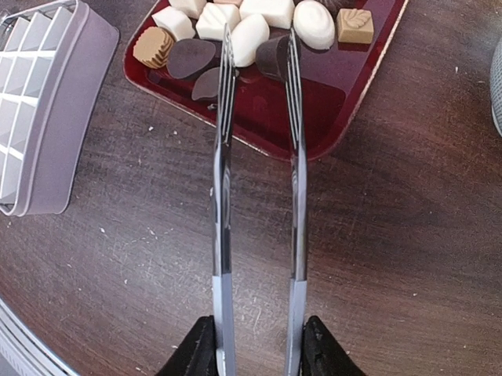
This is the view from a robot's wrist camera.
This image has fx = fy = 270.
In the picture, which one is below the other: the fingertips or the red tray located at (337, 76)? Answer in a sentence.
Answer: The fingertips appear below the red tray located at (337, 76) in the picture.
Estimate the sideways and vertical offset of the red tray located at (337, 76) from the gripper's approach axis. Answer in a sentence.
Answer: The sideways and vertical offset from the gripper's axis to the red tray located at (337, 76) is 5.2 cm right and 8.9 cm up.
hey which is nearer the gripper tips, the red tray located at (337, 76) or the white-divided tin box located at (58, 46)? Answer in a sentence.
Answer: The red tray is the closer one.
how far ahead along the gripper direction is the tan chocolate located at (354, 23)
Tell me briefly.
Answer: 10.5 cm from the fingertips.
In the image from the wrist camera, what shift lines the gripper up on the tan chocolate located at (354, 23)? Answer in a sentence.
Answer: Move the gripper 6.1 cm right and 12.6 cm up.
